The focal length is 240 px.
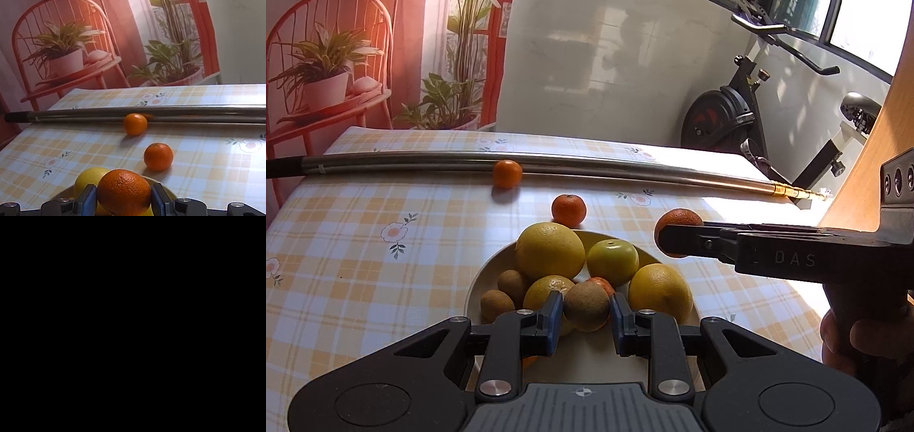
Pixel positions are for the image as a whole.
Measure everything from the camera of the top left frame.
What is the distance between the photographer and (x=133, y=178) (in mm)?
139

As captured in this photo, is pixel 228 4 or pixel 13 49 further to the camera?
pixel 228 4

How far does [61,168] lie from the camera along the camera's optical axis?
1.236ft

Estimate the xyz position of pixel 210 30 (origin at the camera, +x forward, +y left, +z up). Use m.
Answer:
(1.106, -0.377, 0.383)

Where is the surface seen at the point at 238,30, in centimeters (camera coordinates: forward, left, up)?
(121.6, -58.4, 44.2)

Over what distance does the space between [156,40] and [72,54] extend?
0.373 metres

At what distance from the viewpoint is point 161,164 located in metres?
0.297

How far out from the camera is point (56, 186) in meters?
0.341

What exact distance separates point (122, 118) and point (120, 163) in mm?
108

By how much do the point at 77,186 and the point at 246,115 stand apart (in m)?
0.248

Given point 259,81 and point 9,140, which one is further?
point 259,81

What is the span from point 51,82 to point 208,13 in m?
0.796

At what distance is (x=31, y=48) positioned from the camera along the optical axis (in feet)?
2.946

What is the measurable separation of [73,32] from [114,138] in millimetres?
665

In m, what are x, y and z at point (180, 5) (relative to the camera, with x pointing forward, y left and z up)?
(1.025, -0.217, 0.471)

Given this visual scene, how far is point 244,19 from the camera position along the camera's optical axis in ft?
3.847

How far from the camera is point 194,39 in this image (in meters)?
1.100

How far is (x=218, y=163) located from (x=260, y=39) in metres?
1.178

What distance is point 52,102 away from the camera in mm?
1006

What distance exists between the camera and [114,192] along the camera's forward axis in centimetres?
13.3

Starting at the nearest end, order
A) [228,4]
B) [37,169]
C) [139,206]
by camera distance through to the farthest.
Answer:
[139,206], [37,169], [228,4]

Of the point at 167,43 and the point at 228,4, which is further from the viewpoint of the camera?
the point at 228,4

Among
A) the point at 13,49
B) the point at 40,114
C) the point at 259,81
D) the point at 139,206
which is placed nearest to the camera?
the point at 139,206
